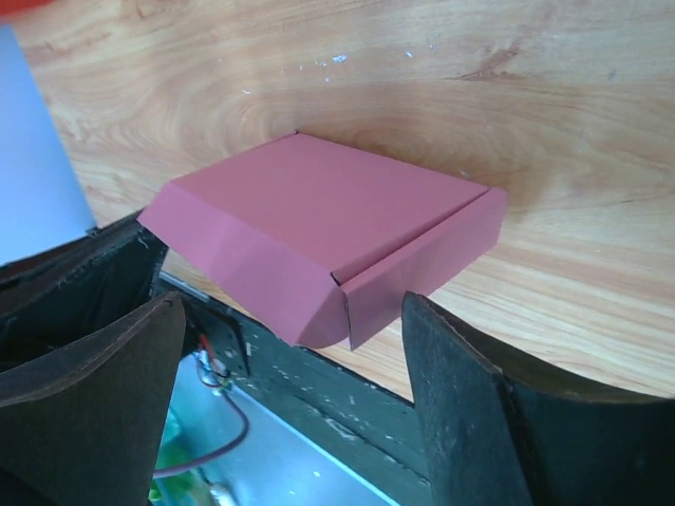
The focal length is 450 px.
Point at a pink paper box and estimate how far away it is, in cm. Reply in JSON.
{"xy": [323, 228], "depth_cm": 15.9}
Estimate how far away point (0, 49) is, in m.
0.573
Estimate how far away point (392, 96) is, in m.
0.199
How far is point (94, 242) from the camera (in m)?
0.210
